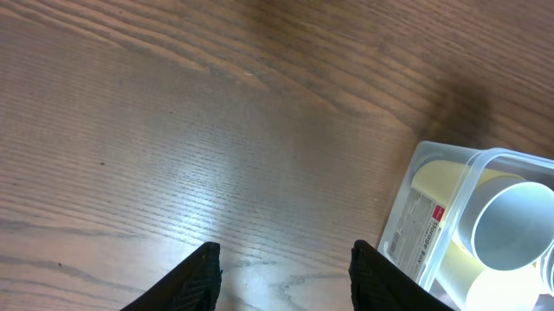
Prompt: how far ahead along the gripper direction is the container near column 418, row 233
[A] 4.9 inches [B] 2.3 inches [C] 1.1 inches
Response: [A]

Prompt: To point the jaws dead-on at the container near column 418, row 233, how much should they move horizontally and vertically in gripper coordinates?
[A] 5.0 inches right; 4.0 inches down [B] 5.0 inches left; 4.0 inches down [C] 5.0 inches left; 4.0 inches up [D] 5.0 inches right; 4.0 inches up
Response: [A]

